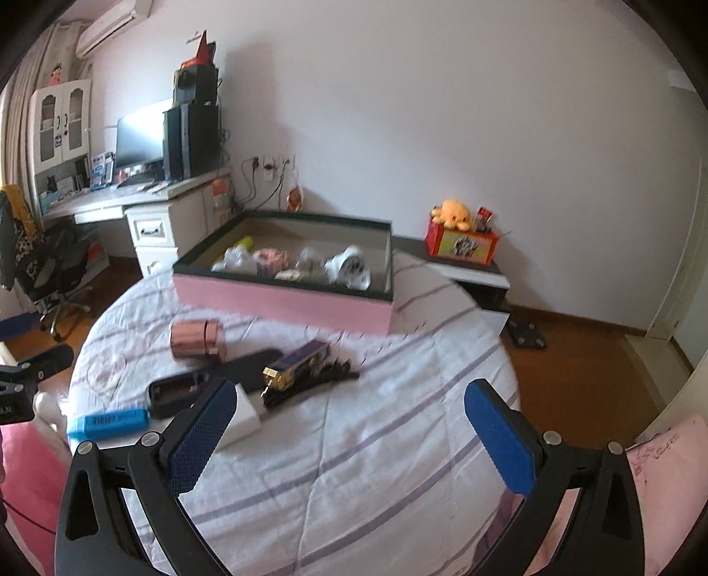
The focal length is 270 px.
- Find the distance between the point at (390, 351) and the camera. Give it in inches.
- 11.4 in.
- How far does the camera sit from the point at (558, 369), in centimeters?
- 121.7 cm.
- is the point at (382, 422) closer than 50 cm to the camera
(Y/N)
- Y.
